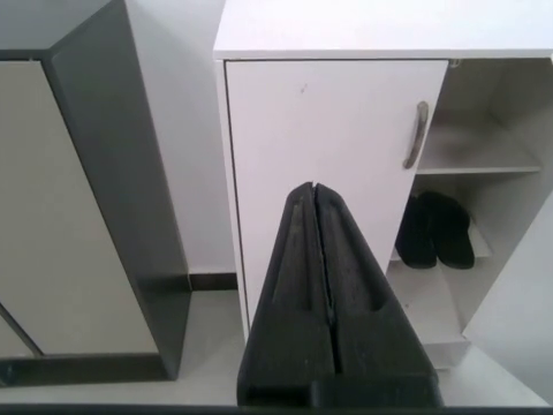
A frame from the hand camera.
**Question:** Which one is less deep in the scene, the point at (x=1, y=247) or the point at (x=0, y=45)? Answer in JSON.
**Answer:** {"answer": "point at (x=0, y=45)"}

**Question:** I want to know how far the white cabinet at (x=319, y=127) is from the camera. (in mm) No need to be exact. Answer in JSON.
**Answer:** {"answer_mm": 497}

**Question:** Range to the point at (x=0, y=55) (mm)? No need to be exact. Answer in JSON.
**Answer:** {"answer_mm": 432}

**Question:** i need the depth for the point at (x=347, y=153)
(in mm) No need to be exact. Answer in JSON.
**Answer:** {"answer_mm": 529}

